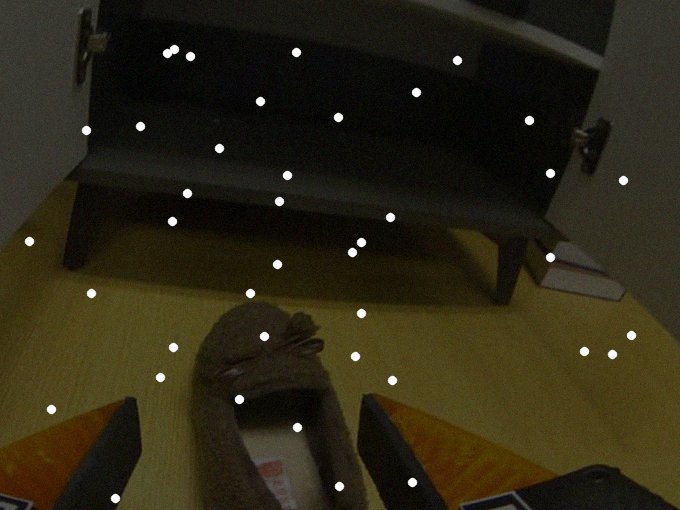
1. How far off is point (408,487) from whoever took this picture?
about 10.5 cm
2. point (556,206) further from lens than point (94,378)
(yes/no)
yes
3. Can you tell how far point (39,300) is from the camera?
about 32.8 cm
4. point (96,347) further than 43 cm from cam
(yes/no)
no
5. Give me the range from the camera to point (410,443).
about 12.3 cm
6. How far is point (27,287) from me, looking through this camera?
about 33.4 cm
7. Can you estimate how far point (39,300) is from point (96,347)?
about 8.4 cm
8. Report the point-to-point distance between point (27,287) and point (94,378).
about 13.5 cm
